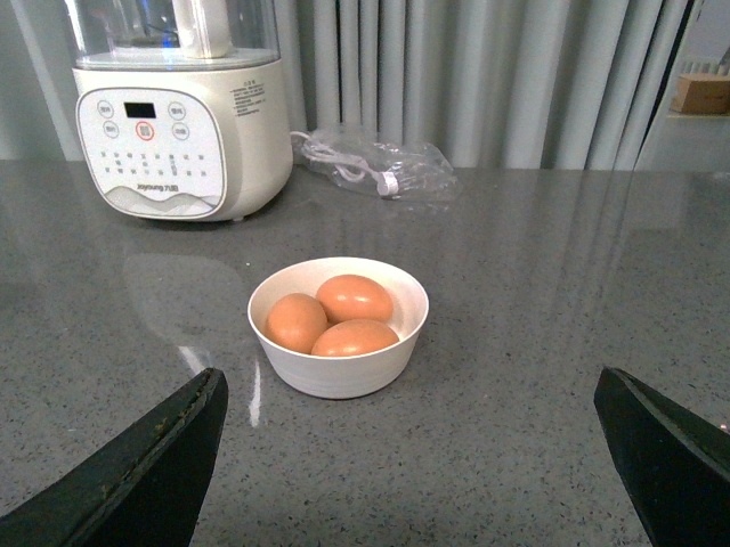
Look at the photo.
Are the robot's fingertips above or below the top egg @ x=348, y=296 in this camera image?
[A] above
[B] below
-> B
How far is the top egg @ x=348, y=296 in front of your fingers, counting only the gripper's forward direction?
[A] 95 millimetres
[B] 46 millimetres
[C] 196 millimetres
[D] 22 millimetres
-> C
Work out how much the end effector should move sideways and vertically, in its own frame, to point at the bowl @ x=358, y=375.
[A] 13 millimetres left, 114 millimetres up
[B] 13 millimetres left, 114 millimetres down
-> B
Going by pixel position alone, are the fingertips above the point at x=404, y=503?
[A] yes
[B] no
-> A
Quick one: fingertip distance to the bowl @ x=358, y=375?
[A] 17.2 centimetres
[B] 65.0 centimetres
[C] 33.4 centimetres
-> A
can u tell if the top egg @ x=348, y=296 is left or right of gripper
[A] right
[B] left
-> B
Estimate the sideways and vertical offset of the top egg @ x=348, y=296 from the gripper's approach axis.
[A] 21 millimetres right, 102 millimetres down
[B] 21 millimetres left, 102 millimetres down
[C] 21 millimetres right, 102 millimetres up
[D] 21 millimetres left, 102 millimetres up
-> B
